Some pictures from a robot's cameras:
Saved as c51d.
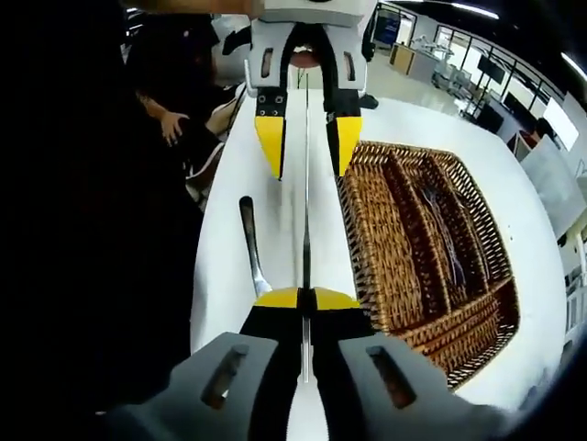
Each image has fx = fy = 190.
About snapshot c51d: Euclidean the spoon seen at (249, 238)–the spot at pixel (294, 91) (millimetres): 436
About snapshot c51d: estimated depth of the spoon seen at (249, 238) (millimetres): 227
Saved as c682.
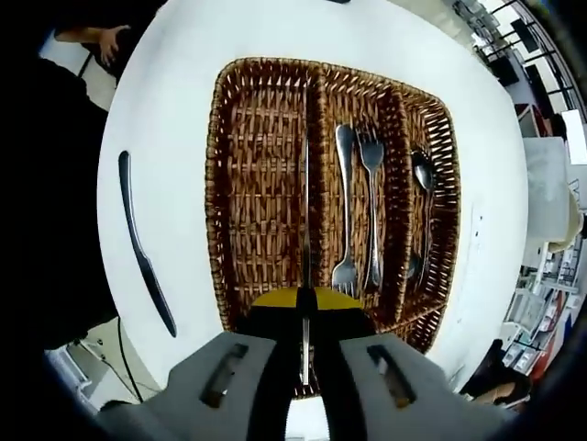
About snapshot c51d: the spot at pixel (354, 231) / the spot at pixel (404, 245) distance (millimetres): 76
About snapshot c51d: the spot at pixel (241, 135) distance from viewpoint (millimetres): 343
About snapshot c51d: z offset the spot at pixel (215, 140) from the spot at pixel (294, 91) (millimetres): 192
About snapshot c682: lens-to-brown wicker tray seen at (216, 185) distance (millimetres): 136
